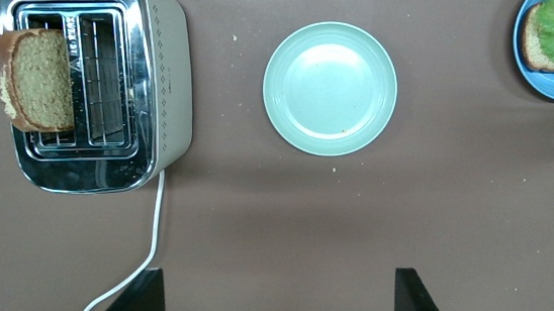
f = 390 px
**Ignoring left-right and up-down, how far ahead of the fingers along the approach axis is the toaster at pixel (123, 25) in cm?**
25.2

**How far apart sideways are the gripper tips and the crust at pixel (6, 43), and in what direction in cm? Positive means left.**
26.8

**How far left or right should I steer the arm to line up with the toaster at pixel (123, 25) in cm? Positive means left.**
17.8

**Operator here: in the gripper camera, should I jog up or down to aim at the crust at pixel (6, 43)?**
up

**What's the approach-axis offset to the crust at pixel (6, 43) from the fingertips in cm?**
20.7

**How much do I need to move up or down, in my own frame, to center the gripper on the toaster at pixel (123, 25) in cm? Use signs: + is up.**
14.7

